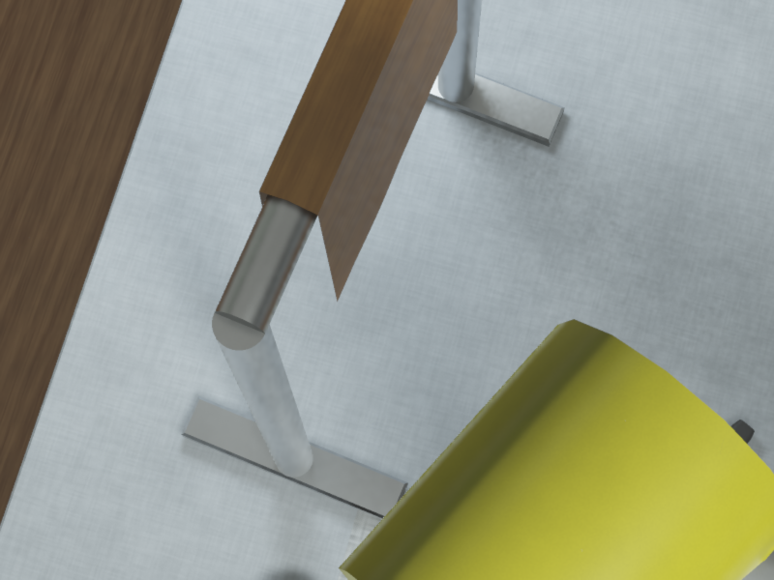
nearer to lens (point [41, 215] / point [344, 17]): Point [344, 17].
camera-nearest of point [280, 180] and point [580, 312]: Point [280, 180].
point [342, 466] distance from viewpoint: 1.3m.
